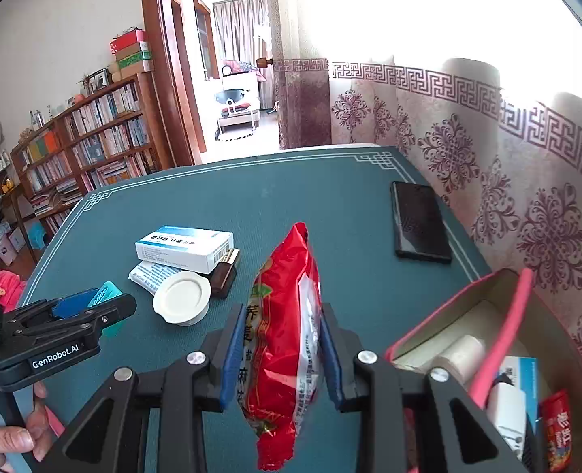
The depth at the red snack packet at (285, 335) is 0.09 m.
The distance between the camera and the spot at pixel (446, 242) comes out to 0.28 m.
Comparing the table at (326, 197) and the spot at pixel (279, 59), the more distant object is the spot at pixel (279, 59).
The depth at the spot at pixel (209, 380) is 0.07 m.
From the lens, the spot at pixel (329, 76) is about 0.58 m away.
Looking through the camera, the spot at pixel (344, 246) is about 0.30 m away.
